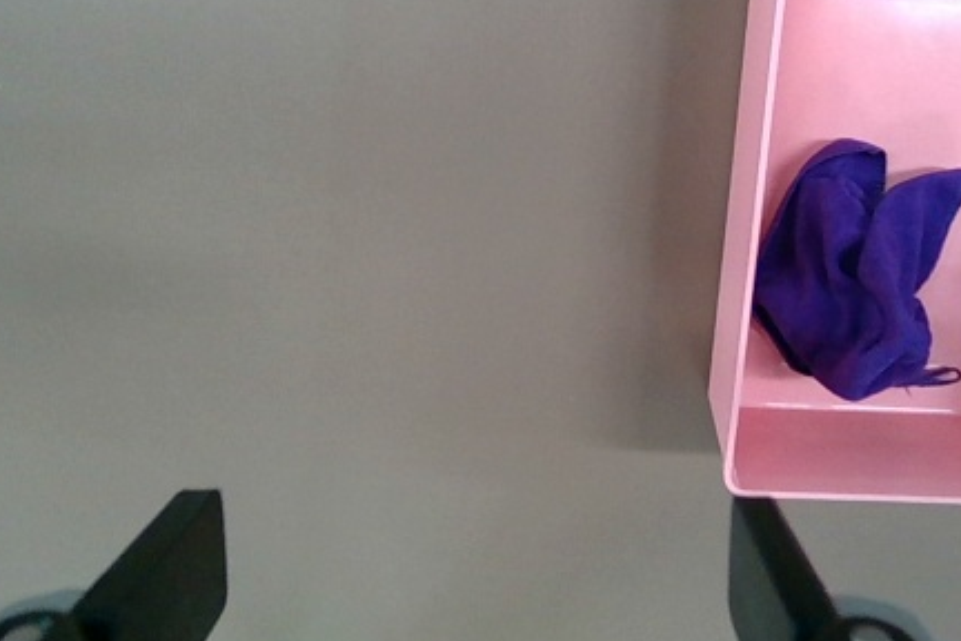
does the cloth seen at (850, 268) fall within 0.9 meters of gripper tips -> Yes
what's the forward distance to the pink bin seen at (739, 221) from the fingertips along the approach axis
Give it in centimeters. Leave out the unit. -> 36.6
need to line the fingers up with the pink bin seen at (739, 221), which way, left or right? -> right
